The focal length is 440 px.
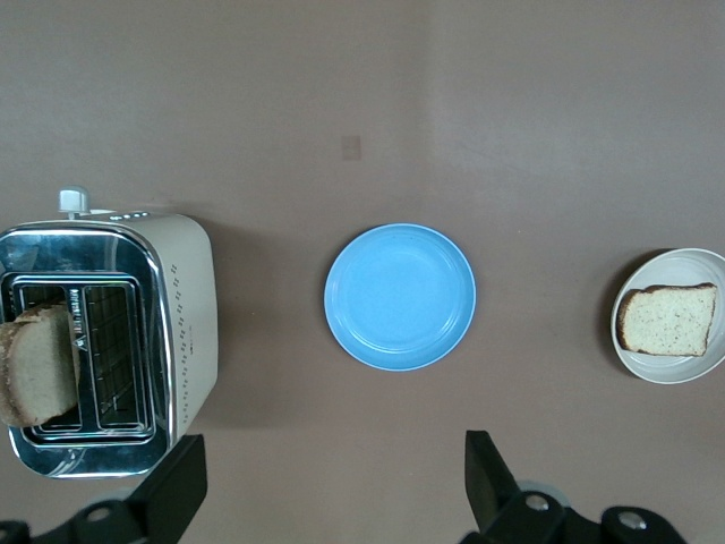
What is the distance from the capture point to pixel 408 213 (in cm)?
57.5

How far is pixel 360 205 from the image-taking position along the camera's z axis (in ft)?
1.866

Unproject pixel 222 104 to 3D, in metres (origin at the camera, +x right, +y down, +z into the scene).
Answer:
(-0.175, -0.210, 0.532)

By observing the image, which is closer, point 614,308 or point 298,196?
point 298,196

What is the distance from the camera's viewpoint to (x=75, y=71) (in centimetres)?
51.3

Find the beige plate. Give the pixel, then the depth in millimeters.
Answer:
(668, 370), 637 millimeters

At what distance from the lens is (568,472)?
2.202ft

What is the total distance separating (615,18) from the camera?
54.6 centimetres

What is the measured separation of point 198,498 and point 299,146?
47.0 cm

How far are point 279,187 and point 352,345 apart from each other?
226mm

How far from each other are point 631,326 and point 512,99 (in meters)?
0.354

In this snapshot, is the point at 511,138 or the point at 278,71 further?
the point at 511,138

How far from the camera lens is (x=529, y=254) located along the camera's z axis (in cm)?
59.8

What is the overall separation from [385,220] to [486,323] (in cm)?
20.3

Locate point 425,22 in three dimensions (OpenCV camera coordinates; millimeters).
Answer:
(72, -310, 531)

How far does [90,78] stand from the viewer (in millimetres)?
516

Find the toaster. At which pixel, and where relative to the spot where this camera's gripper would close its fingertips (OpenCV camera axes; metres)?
(187, 329), offset (-0.172, -0.009, 0.282)

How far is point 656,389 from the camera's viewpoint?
2.144 feet

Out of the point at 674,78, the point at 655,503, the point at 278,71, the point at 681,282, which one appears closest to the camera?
the point at 278,71
